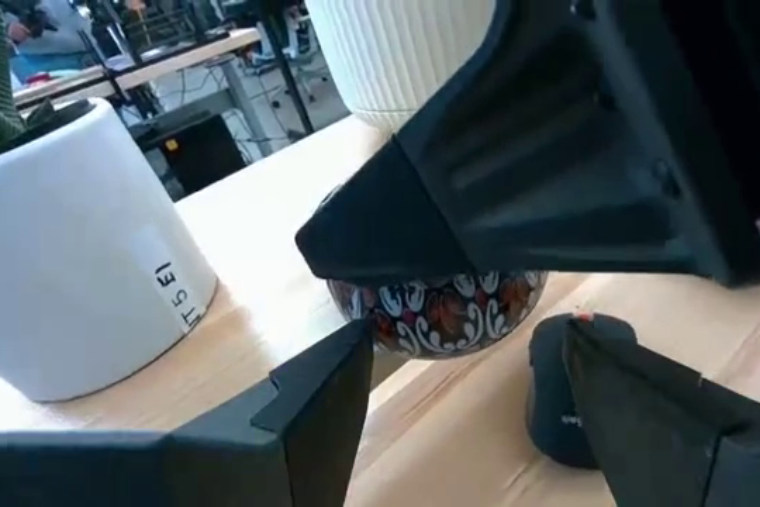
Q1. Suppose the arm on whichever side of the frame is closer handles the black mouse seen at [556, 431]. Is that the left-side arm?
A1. no

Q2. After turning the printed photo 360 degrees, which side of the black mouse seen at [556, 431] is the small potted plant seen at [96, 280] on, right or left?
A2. left

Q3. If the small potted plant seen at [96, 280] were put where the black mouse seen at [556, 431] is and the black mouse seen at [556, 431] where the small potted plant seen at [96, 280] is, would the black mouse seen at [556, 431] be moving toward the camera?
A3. yes

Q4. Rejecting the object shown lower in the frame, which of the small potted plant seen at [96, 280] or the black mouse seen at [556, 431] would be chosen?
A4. the small potted plant

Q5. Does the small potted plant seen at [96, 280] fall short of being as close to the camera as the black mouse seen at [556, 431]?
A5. no

